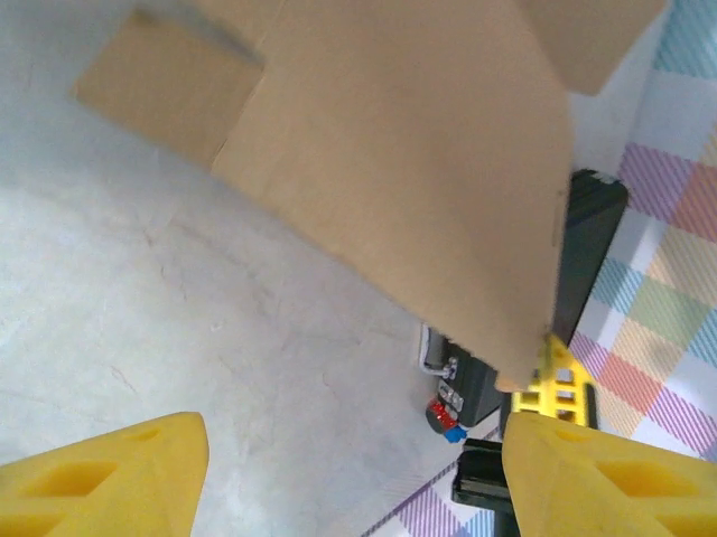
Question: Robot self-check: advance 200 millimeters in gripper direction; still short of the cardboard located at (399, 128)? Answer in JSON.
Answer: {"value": false}

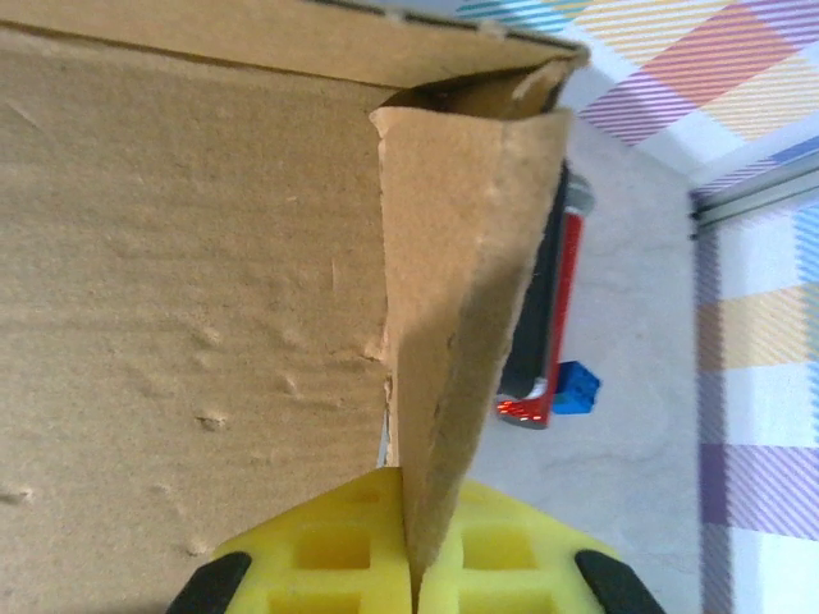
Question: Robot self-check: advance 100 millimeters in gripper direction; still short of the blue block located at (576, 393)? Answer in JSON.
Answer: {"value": true}

